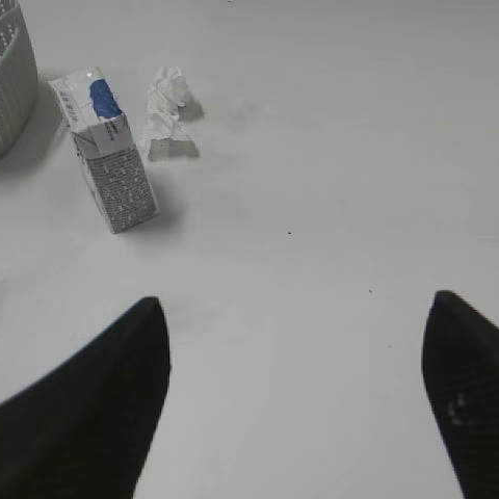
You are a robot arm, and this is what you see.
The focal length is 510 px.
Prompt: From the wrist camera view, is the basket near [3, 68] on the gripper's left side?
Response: Yes.

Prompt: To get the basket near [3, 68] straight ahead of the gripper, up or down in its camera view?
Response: up

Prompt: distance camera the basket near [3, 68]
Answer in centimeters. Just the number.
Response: 40.8

